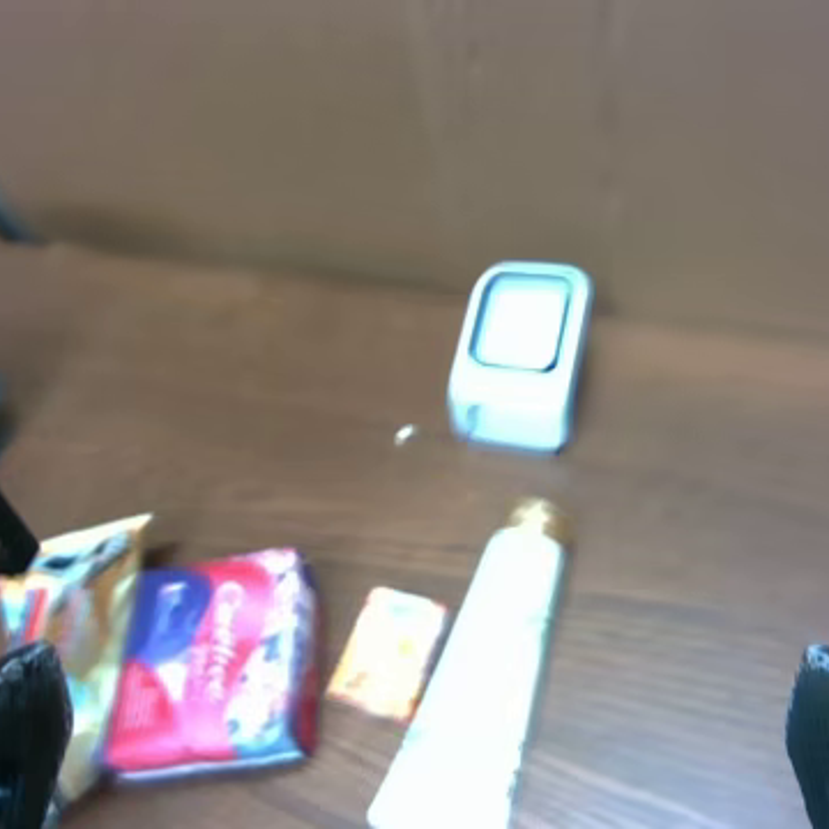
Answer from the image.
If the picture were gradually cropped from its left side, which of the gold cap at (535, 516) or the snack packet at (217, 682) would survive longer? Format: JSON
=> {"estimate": "the gold cap"}
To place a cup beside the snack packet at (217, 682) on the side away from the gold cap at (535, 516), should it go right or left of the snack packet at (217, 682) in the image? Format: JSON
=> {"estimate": "left"}
